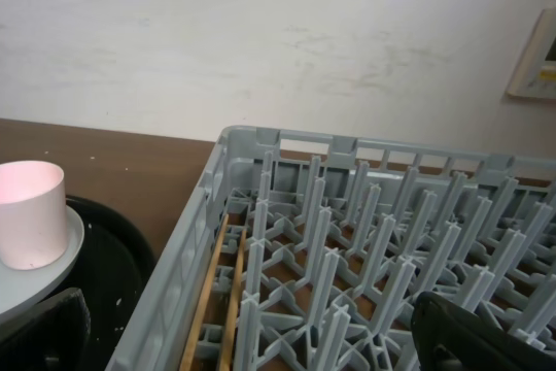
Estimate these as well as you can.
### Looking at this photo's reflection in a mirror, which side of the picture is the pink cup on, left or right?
right

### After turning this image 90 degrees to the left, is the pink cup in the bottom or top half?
bottom

